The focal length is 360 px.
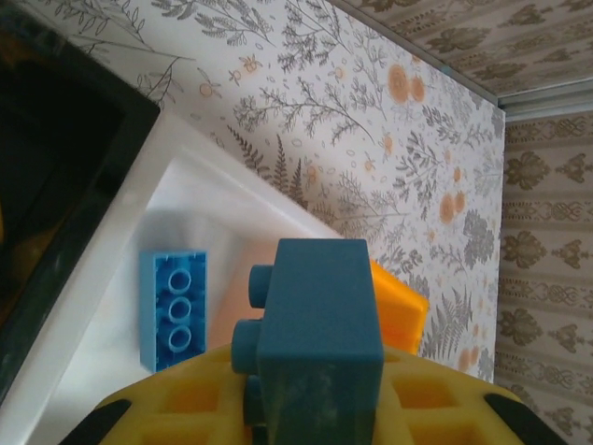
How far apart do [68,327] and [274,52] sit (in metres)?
0.226

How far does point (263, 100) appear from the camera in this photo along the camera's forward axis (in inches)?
10.37

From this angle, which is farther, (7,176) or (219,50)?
(219,50)

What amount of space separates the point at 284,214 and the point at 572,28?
0.437 meters

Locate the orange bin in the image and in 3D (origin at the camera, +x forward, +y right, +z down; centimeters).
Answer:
(402, 317), at (28.3, 8.3, 7.4)

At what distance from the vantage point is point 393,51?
1.229 ft

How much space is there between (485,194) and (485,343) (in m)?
0.246

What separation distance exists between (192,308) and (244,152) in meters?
0.110

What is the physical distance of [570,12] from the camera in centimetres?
36.6

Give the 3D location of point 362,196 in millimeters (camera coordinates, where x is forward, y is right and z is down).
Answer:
(349, 64, -25)

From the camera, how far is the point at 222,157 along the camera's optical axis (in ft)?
0.503

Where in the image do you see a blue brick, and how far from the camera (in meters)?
(320,308), 0.067 meters

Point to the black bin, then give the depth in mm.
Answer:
(54, 166), 175 mm

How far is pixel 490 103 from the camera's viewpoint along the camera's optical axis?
0.567m

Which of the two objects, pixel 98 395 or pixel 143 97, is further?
pixel 98 395

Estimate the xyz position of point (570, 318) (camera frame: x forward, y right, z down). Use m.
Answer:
(0.593, 0.455, 0.159)

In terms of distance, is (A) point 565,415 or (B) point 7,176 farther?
(A) point 565,415

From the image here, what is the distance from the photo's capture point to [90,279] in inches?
4.77

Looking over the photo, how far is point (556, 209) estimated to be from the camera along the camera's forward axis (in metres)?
0.607

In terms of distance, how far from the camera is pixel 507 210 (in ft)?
2.182

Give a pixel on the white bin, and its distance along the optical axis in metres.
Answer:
(232,198), 0.178 metres
